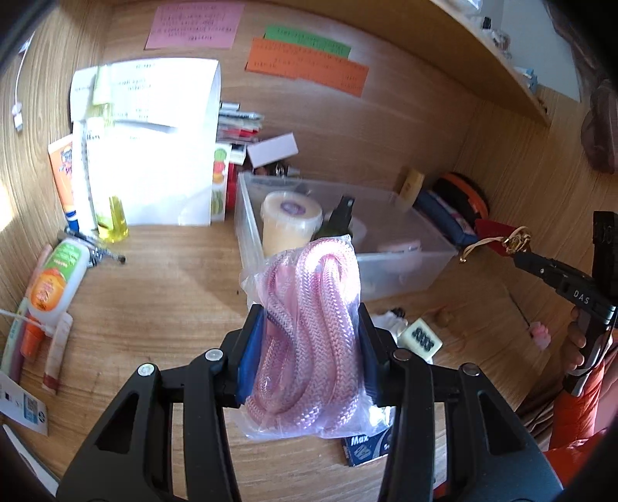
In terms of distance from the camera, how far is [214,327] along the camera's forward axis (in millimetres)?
196

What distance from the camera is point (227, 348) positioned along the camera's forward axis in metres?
0.08

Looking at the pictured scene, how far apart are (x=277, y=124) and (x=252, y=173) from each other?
11.3cm

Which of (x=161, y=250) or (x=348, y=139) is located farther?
(x=348, y=139)

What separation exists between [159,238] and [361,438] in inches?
12.15

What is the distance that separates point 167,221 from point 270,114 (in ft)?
0.78

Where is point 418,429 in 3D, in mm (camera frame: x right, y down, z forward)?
(28, 46, 43)

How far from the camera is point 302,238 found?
0.25 m

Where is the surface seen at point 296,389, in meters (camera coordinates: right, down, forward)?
(-0.005, 0.062, 0.092)

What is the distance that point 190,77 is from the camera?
0.500 feet

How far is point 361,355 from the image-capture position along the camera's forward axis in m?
0.09

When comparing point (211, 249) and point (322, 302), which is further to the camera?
point (211, 249)

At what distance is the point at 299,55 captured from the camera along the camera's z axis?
0.952ft

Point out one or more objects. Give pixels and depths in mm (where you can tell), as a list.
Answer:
- orange label (53, 281)
- purple label (293, 208): 257 mm
- clear plastic bin (406, 266)

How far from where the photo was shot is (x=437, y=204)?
1.463ft

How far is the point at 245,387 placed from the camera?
7.0 centimetres

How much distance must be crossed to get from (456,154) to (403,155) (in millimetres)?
179
